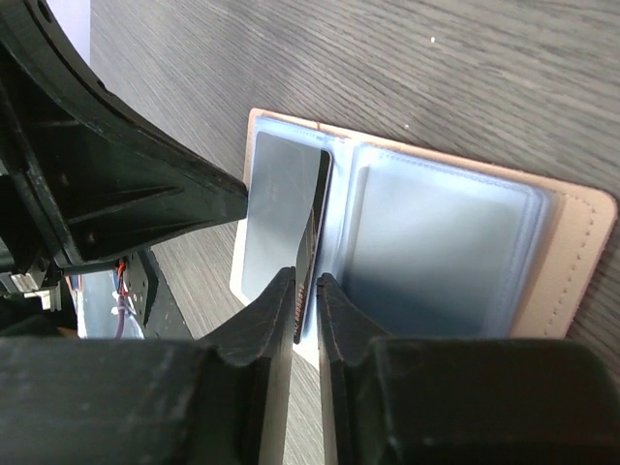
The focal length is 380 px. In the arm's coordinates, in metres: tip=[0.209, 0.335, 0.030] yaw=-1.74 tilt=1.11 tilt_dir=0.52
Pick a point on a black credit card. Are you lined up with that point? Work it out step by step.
Black credit card: at (308, 246)
Spot straight below the gripper: (331, 273)
Error right in the image ≈ -0.005 m
Error up in the image ≈ 0.011 m
Image right, in the arm's axes = (cos(yaw), sin(yaw)) = (cos(-1.74), sin(-1.74)) = (-0.168, -0.986)
Image up, in the arm's axes = (-sin(yaw), cos(yaw)) = (0.986, -0.168)
Move = error right × image right + error up × image up = -0.005 × (-0.168, -0.986) + 0.011 × (0.986, -0.168) = (0.012, 0.003) m
Goal = tip + move = (0.209, 0.335) + (0.012, 0.003) = (0.221, 0.338) m
Length of the move = √(0.012² + 0.003²) = 0.012 m
Lined up (within 0.02 m)? 0.012 < 0.02, so yes
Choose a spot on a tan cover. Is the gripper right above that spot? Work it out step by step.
Tan cover: at (584, 210)
Spot straight below the gripper: (331, 273)
Error right in the image ≈ 0.088 m
Error up in the image ≈ 0.030 m
Image right, in the arm's axes = (cos(yaw), sin(yaw)) = (cos(-1.74), sin(-1.74)) = (-0.168, -0.986)
Image up, in the arm's axes = (-sin(yaw), cos(yaw)) = (0.986, -0.168)
Move = error right × image right + error up × image up = 0.088 × (-0.168, -0.986) + 0.030 × (0.986, -0.168) = (0.015, -0.092) m
Goal = tip + move = (0.209, 0.335) + (0.015, -0.092) = (0.224, 0.243) m
Length of the move = √(0.015² + (-0.092)²) = 0.093 m
Lined up (within 0.02 m)? 0.093 ≥ 0.02, so no
